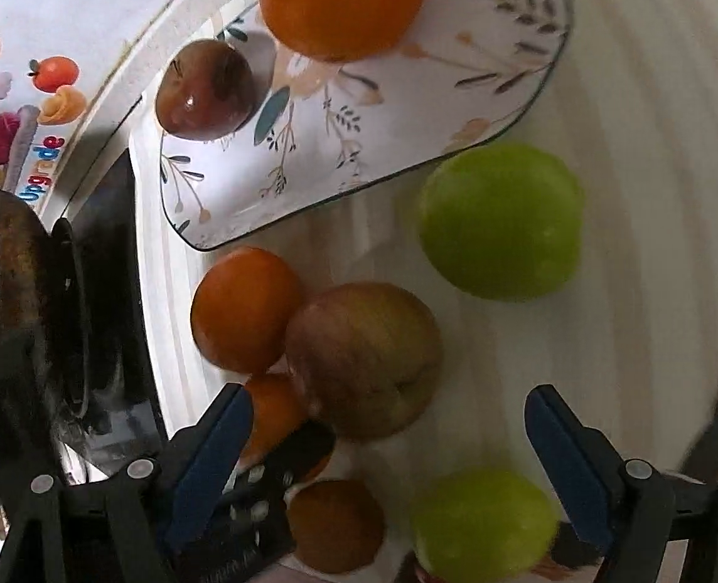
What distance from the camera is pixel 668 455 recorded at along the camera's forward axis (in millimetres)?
115

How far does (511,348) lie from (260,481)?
4.50 inches

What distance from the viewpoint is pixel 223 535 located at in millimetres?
96

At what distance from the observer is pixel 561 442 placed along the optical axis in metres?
0.081

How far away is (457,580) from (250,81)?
11.01 inches

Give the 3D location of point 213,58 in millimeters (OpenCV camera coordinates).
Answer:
(-85, -131, 181)

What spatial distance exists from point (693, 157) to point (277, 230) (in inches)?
8.63

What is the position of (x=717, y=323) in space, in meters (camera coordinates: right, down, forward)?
(0.142, 0.014, 0.104)

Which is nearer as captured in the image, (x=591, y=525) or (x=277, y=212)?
(x=591, y=525)

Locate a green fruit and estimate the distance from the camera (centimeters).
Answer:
[482,526], 12.2 centimeters

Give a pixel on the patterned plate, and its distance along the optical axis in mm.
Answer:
[454, 65], 153 mm

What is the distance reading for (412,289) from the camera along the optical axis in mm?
180

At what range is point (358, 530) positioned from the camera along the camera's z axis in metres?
0.161

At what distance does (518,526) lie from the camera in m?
0.118

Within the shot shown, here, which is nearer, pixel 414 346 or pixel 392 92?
pixel 414 346

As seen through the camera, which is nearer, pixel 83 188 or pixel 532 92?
pixel 532 92

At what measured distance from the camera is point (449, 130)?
150mm

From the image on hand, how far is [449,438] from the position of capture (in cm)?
17.3

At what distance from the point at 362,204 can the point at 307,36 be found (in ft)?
0.289

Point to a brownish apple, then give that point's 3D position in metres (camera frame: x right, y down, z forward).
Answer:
(364, 357), at (0.002, 0.023, 0.136)
